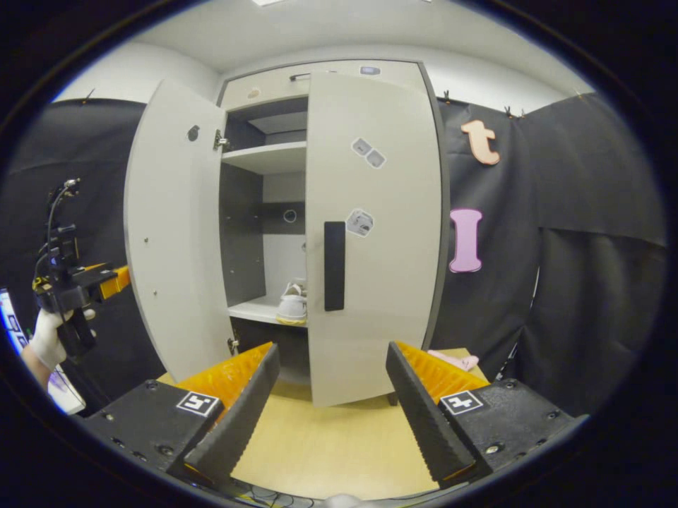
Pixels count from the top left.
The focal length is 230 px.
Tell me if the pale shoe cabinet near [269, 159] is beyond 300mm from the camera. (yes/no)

yes

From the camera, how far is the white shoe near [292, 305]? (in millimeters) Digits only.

475

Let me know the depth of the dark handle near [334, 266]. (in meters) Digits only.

0.358

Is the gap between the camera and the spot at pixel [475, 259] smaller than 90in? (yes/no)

yes

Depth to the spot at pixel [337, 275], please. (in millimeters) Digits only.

362

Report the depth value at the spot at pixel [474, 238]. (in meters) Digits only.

0.916

